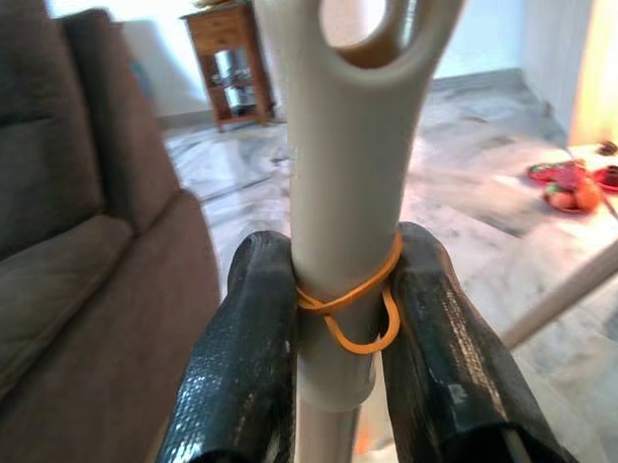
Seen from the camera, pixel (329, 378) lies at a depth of 9.5 cm.
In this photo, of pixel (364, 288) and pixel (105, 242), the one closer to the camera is pixel (364, 288).
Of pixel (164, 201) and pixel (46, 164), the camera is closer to pixel (46, 164).
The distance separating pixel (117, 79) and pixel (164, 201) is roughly 25.8 cm.
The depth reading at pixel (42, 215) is 76.0 cm.
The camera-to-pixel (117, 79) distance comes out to 80.0 cm.
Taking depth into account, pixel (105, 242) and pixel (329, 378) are 76.8 cm apart.
